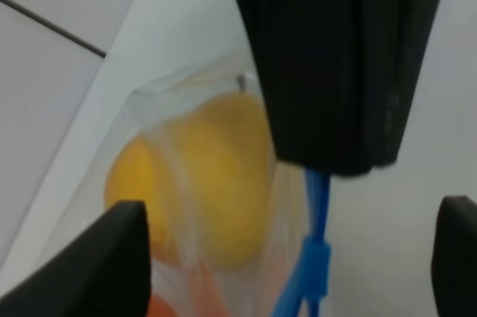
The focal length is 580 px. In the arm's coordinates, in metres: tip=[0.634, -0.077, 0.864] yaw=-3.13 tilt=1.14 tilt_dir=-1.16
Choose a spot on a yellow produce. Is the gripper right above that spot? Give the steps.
Yellow produce: pixel (219, 158)
Spot straight below the gripper: right of the picture
Offset right in the picture ≈ -0.095 m
Offset up in the picture ≈ 0.079 m
Picture right, in the arm's axes = (cos(yaw), sin(yaw)) = (cos(-3.13), sin(-3.13)) = (-1.000, -0.012)
Picture up, in the arm's axes = (-sin(yaw), cos(yaw)) = (0.012, -1.000)
Move = offset right × picture right + offset up × picture up = -0.095 × (-1.000, -0.012) + 0.079 × (0.012, -1.000) = (0.096, -0.078) m
Target = tip + move = (0.634, -0.077) + (0.096, -0.078) = (0.730, -0.155) m
Distance to move = √(0.096² + (-0.078)²) = 0.124 m
Lined up (within 0.02 m)? 0.124 ≥ 0.02, so no
